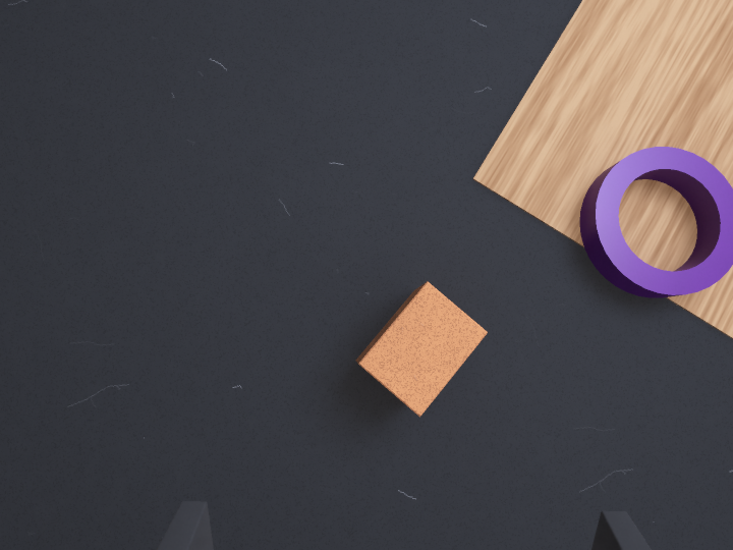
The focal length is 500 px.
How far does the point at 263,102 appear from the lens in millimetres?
385

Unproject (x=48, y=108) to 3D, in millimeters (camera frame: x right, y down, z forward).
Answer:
(-239, -125, 376)

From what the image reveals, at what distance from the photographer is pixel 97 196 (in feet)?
1.211

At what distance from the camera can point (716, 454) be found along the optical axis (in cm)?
36.7

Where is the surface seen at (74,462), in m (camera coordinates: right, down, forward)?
(-0.201, 0.129, 0.344)

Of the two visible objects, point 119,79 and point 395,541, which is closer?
point 395,541

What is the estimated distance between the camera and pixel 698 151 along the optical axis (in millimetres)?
396

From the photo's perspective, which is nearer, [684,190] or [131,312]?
[131,312]

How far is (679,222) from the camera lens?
0.387 metres

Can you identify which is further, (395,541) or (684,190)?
(684,190)

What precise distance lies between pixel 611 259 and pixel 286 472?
10.81 inches

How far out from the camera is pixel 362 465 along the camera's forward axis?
1.159ft

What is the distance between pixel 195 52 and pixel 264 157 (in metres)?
0.100

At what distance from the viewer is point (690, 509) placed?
361 millimetres

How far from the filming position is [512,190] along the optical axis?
384mm

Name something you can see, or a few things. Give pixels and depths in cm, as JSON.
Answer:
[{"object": "box", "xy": [421, 347], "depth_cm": 30.8}]

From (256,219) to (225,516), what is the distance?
0.691 feet
